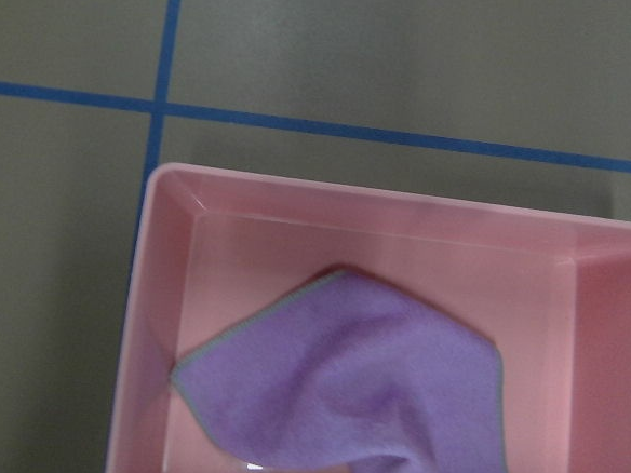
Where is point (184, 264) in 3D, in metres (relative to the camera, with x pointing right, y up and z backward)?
(-0.097, -0.020, -0.366)

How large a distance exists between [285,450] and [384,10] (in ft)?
1.13

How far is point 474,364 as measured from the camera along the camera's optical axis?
14.82 inches

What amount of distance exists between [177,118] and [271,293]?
15.4 centimetres

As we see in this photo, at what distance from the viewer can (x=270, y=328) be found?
371mm

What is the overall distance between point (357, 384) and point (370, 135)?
0.19 metres

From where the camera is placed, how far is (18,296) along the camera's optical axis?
365mm

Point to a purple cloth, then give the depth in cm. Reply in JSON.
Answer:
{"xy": [360, 392], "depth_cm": 35.0}

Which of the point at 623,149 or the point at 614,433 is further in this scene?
the point at 623,149

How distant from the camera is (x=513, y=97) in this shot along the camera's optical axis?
41.2 centimetres

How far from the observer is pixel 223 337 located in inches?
14.47

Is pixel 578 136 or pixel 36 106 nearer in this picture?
pixel 36 106

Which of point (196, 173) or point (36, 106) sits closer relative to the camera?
point (196, 173)

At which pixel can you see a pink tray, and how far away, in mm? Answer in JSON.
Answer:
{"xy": [160, 307], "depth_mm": 317}

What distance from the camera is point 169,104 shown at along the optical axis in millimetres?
388

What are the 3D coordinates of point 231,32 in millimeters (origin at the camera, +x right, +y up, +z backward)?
(-67, 162, -398)

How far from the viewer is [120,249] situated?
0.37 metres

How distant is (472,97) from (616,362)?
0.22 meters

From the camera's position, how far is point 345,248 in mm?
386
